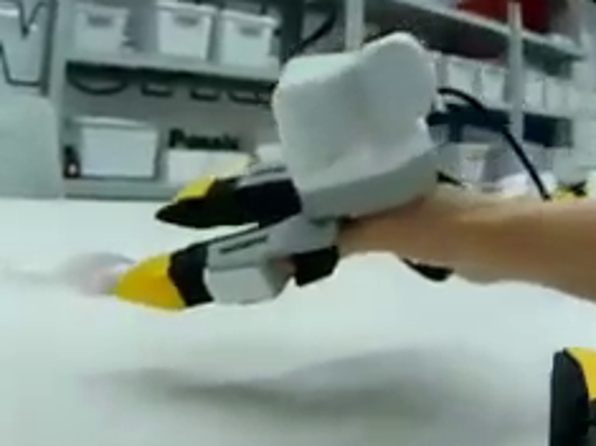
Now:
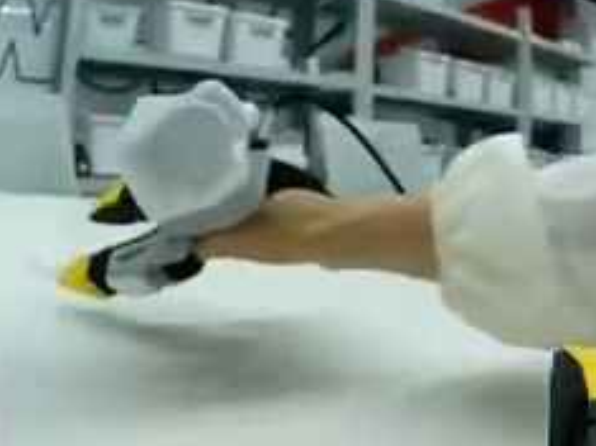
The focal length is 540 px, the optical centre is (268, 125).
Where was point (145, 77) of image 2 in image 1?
[134, 78]
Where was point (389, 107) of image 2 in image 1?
hidden
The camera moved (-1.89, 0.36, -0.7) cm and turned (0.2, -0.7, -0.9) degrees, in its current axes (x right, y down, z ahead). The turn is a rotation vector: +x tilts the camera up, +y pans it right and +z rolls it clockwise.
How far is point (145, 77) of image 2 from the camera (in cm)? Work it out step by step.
Match in image 1: (134, 78)
Lens distortion: small
Without the rotation = (134, 78) rotated by (-0.2, 0.7, 0.9) degrees = (142, 78)
Parallax in x = 142 - 145 = -3 px, too small to triangulate
Depth by eye ~ 306.5 cm
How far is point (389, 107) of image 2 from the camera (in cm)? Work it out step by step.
Match in image 1: hidden, so can't triangulate
Depth by eye ~ 364.6 cm
